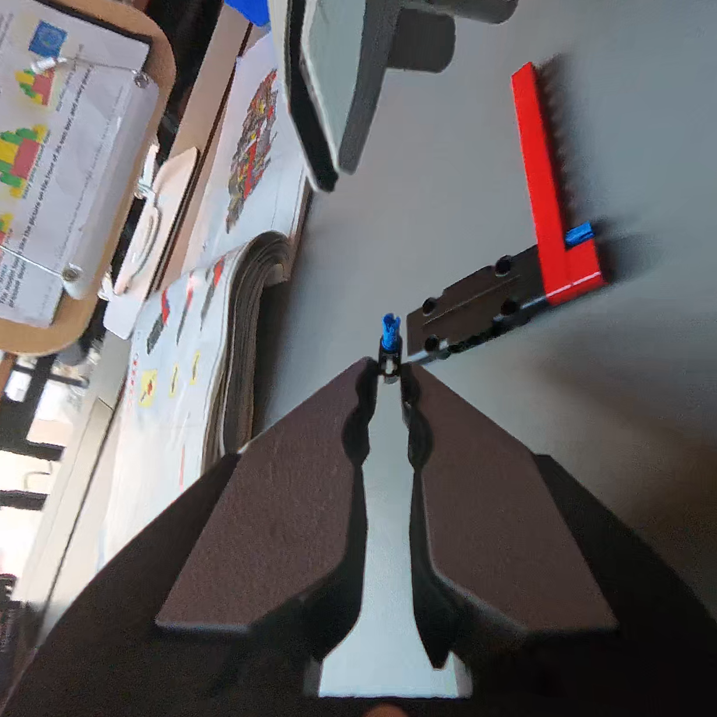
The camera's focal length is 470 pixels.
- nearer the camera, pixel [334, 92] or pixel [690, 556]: Pixel [690, 556]
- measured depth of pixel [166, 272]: 50.5 cm
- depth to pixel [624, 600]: 6.1 cm
